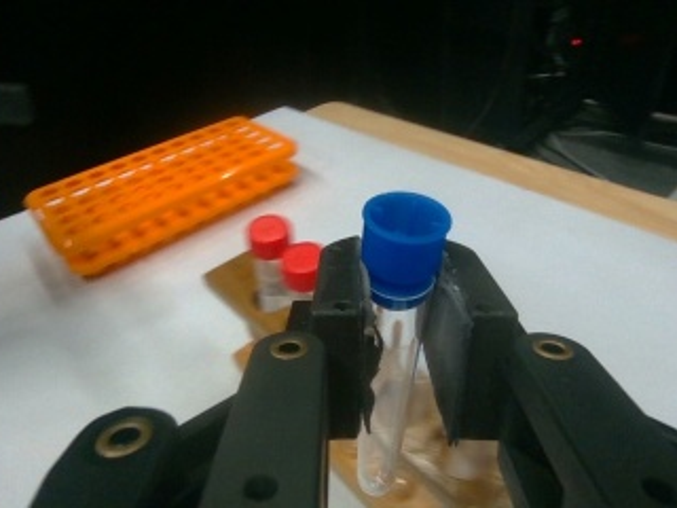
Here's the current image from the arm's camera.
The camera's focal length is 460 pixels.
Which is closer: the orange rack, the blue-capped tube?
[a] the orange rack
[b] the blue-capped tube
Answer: [b] the blue-capped tube
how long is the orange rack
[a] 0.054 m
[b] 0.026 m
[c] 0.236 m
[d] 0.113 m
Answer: [c] 0.236 m
